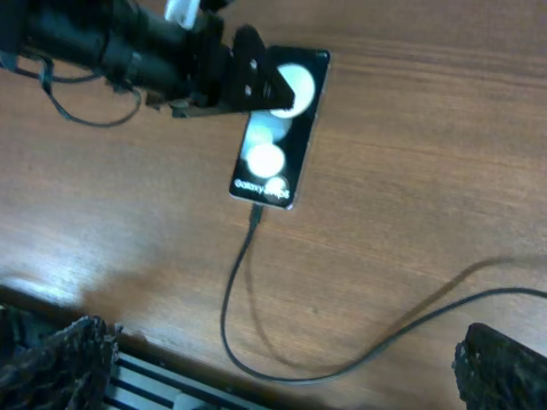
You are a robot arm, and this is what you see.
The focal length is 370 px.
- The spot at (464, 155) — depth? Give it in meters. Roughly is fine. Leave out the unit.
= 0.32
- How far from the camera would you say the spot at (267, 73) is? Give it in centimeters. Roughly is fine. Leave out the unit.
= 30
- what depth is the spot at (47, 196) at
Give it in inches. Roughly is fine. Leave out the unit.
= 18
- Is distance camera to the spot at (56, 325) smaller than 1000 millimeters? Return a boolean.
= True
